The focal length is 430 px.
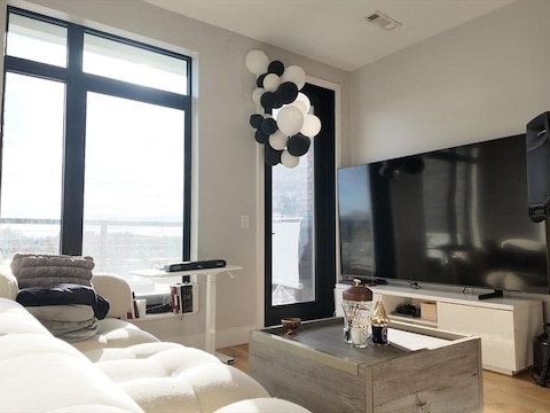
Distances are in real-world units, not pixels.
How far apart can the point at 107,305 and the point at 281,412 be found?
4.19 feet

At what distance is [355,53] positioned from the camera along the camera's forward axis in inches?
165

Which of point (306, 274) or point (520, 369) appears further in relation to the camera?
point (306, 274)

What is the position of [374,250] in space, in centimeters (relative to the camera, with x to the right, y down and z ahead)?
(90, 40, 392)

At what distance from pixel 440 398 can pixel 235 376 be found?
0.87 m

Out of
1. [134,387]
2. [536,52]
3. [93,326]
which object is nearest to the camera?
[134,387]

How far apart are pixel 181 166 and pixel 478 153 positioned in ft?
7.62

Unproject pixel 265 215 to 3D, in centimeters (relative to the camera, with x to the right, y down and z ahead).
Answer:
(-9, 8, 392)

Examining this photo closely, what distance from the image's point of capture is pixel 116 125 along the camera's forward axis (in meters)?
3.32

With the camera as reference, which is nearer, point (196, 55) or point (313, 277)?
point (196, 55)

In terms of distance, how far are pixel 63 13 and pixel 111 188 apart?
48.7 inches

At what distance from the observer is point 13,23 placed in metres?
2.95

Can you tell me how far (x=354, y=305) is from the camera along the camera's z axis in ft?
6.20

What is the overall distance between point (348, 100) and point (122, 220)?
2.65 meters

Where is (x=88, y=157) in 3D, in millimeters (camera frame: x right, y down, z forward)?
(-1335, -350, 3164)

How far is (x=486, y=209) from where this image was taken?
3.12 m

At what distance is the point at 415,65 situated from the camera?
397 cm

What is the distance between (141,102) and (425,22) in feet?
7.91

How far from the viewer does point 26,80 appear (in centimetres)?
298

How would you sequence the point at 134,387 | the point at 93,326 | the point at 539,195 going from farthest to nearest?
1. the point at 539,195
2. the point at 93,326
3. the point at 134,387

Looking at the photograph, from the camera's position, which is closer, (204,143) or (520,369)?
(520,369)

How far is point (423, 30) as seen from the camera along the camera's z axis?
371 cm

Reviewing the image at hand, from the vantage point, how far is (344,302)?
77.2 inches
